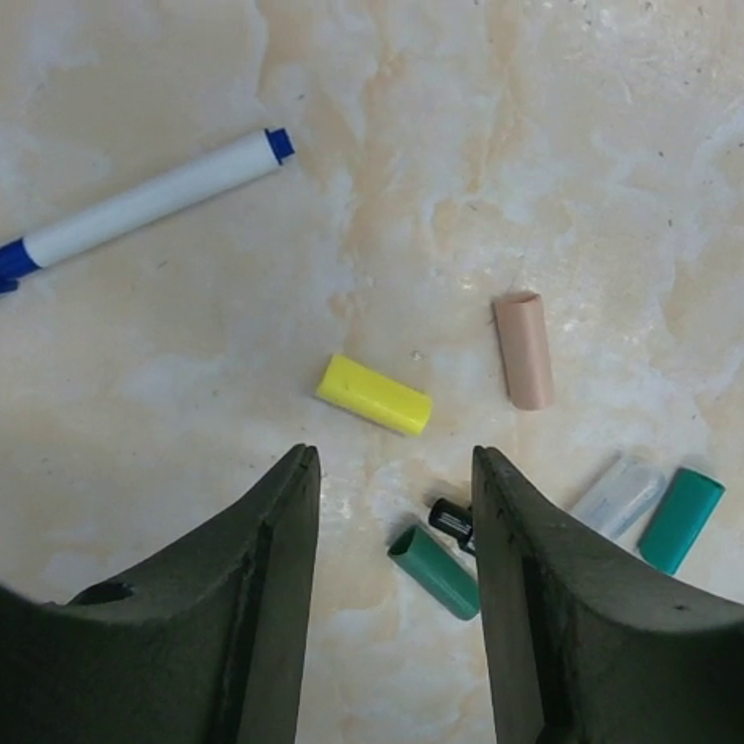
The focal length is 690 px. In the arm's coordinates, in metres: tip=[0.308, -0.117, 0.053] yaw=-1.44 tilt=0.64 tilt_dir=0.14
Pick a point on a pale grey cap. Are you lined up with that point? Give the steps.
Pale grey cap: at (617, 497)
Where the gripper would land, going straight down: (395, 418)
Gap right in the image ≈ 0.065 m
Gap up in the image ≈ -0.025 m
Image right, in the arm's axes = (cos(yaw), sin(yaw)) = (cos(-1.44), sin(-1.44)) = (0.130, -0.991)
Image up, in the arm's axes = (-sin(yaw), cos(yaw)) = (0.991, 0.130)
Move = gap right × image right + gap up × image up = 0.065 × (0.130, -0.991) + (-0.025) × (0.991, 0.130) = (-0.016, -0.068) m
Target = tip + move = (0.308, -0.117) + (-0.016, -0.068) = (0.292, -0.185) m
Distance to move = √((-0.016)² + (-0.068)²) = 0.070 m
Lined up (within 0.02 m)? 0.070 ≥ 0.02, so no
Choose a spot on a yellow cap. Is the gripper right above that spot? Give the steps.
Yellow cap: at (375, 395)
Where the gripper would land, going straight down: (395, 418)
Gap right in the image ≈ -0.005 m
Gap up in the image ≈ 0.007 m
Image right, in the arm's axes = (cos(yaw), sin(yaw)) = (cos(-1.44), sin(-1.44)) = (0.130, -0.991)
Image up, in the arm's axes = (-sin(yaw), cos(yaw)) = (0.991, 0.130)
Move = gap right × image right + gap up × image up = -0.005 × (0.130, -0.991) + 0.007 × (0.991, 0.130) = (0.006, 0.006) m
Target = tip + move = (0.308, -0.117) + (0.006, 0.006) = (0.314, -0.111) m
Distance to move = √(0.006² + 0.006²) = 0.008 m
Lined up (within 0.02 m)? 0.008 < 0.02, so yes
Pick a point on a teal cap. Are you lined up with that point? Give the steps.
Teal cap: at (681, 519)
Where the gripper would land, going straight down: (395, 418)
Gap right in the image ≈ 0.085 m
Gap up in the image ≈ -0.032 m
Image right, in the arm's axes = (cos(yaw), sin(yaw)) = (cos(-1.44), sin(-1.44)) = (0.130, -0.991)
Image up, in the arm's axes = (-sin(yaw), cos(yaw)) = (0.991, 0.130)
Move = gap right × image right + gap up × image up = 0.085 × (0.130, -0.991) + (-0.032) × (0.991, 0.130) = (-0.021, -0.088) m
Target = tip + move = (0.308, -0.117) + (-0.021, -0.088) = (0.287, -0.205) m
Distance to move = √((-0.021)² + (-0.088)²) = 0.090 m
Lined up (within 0.02 m)? 0.090 ≥ 0.02, so no
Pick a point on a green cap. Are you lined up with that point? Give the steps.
Green cap: at (435, 571)
Where the gripper would land, going straight down: (395, 418)
Gap right in the image ≈ 0.012 m
Gap up in the image ≈ -0.046 m
Image right, in the arm's axes = (cos(yaw), sin(yaw)) = (cos(-1.44), sin(-1.44)) = (0.130, -0.991)
Image up, in the arm's axes = (-sin(yaw), cos(yaw)) = (0.991, 0.130)
Move = gap right × image right + gap up × image up = 0.012 × (0.130, -0.991) + (-0.046) × (0.991, 0.130) = (-0.044, -0.018) m
Target = tip + move = (0.308, -0.117) + (-0.044, -0.018) = (0.264, -0.135) m
Distance to move = √((-0.044)² + (-0.018)²) = 0.048 m
Lined up (within 0.02 m)? 0.048 ≥ 0.02, so no
